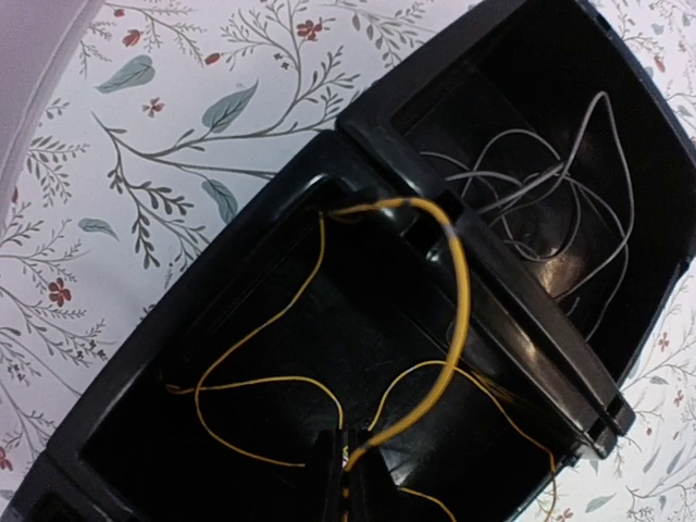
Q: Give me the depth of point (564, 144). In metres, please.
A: 0.165m
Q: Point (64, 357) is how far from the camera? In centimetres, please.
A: 14.3cm
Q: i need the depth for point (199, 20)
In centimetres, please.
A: 15.8cm
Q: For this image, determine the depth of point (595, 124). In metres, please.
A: 0.137m
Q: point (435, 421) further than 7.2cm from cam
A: yes
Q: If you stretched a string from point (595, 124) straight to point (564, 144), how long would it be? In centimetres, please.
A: 2.9cm
